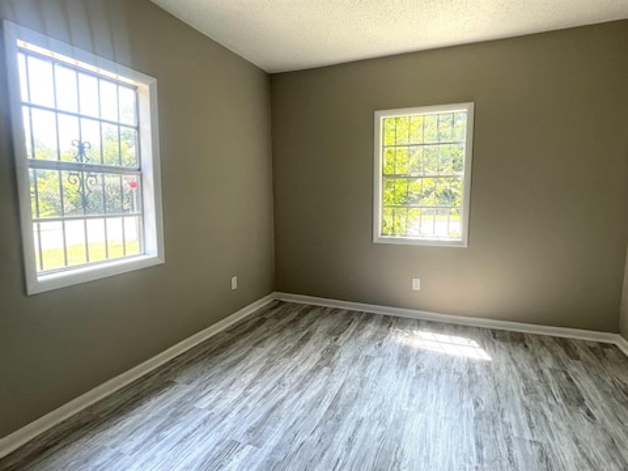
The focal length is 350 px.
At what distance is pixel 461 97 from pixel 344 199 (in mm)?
1528

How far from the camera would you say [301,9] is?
8.80 feet

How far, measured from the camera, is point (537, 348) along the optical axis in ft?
9.95

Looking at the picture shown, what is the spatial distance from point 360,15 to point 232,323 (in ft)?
9.88

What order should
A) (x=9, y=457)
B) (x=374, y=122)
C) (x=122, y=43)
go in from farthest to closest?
1. (x=374, y=122)
2. (x=122, y=43)
3. (x=9, y=457)

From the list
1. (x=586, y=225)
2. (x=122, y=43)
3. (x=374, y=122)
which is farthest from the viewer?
(x=374, y=122)

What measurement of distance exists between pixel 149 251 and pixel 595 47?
158 inches

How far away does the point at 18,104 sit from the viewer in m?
1.83

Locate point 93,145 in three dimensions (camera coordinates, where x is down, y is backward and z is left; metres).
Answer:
(-0.59, -2.32, 1.45)

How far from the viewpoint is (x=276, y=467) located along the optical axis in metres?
1.74

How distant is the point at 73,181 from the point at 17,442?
1.49 metres

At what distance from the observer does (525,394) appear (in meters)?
2.35

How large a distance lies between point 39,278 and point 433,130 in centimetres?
344

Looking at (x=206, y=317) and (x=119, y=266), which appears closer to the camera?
(x=119, y=266)

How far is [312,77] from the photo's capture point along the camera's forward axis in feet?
13.0

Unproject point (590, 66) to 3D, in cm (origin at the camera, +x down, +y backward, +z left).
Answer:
(-143, -298, -233)

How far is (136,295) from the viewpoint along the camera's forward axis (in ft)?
8.47

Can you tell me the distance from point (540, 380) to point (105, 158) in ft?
11.3

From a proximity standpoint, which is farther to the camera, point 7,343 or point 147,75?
point 147,75

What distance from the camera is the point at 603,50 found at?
2928 millimetres

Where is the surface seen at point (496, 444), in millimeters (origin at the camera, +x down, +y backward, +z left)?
(1119, -1892, -979)

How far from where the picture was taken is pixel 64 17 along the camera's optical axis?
203 cm

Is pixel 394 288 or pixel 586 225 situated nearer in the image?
pixel 586 225
